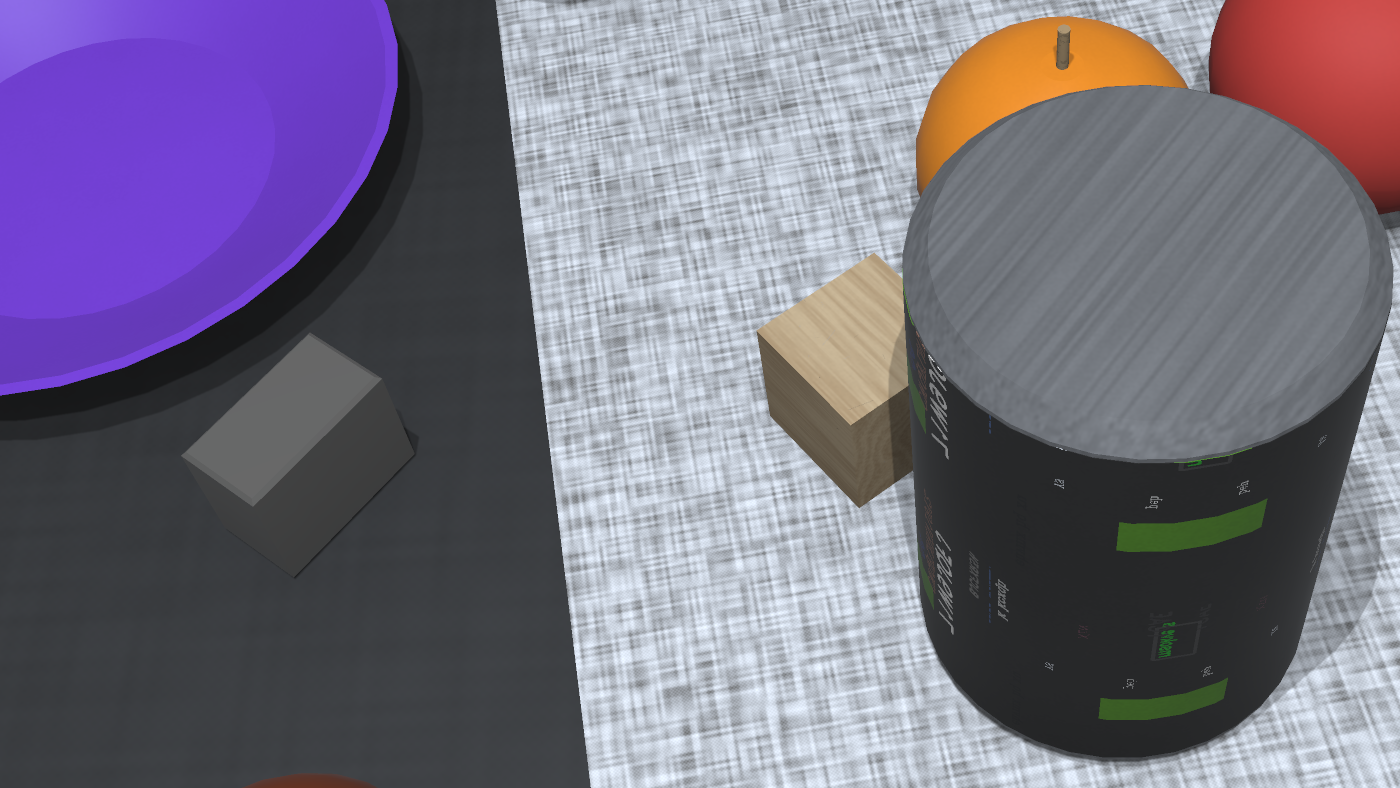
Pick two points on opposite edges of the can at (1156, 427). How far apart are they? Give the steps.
Actual size ~ 7.2 cm
Endpoints: (907, 358), (1343, 479)
Size in the image = sqrt((1343 - 907)**2 + (479 - 358)**2) = 452 px
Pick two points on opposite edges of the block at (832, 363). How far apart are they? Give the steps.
Actual size ~ 4.3 cm
Endpoints: (828, 283), (839, 487)
Size in the image = sqrt((839 - 828)**2 + (487 - 283)**2) = 204 px
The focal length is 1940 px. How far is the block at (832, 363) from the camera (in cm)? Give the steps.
Distance from the camera = focal length * actual size / size in the image = 1940 * 4.3 / 204 = 40.9 cm
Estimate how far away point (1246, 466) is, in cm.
28.3
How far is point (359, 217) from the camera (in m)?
0.470
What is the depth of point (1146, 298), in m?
0.291
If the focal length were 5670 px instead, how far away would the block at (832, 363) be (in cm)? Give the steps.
Distance from the camera = focal length * actual size / size in the image = 5670 * 4.3 / 204 = 119.5 cm
